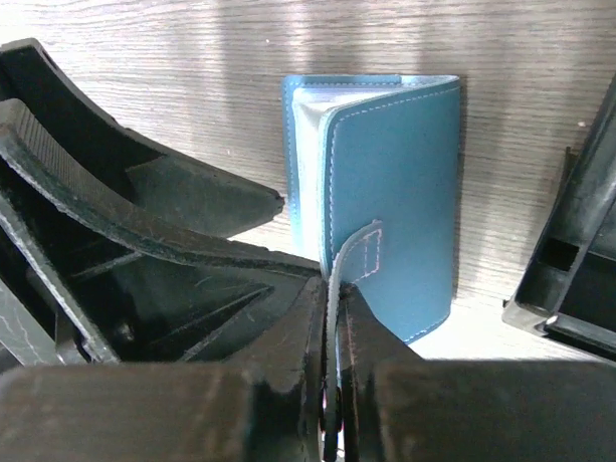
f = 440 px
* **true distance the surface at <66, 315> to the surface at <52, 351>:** 0.019 meters
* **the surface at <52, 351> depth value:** 0.127 meters
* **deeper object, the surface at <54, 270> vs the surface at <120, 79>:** the surface at <120, 79>
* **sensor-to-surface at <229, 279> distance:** 0.138 meters
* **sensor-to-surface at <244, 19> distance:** 0.205 meters
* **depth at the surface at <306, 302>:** 0.119 meters
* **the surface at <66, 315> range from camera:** 0.116 meters
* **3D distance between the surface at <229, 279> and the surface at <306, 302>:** 0.031 meters
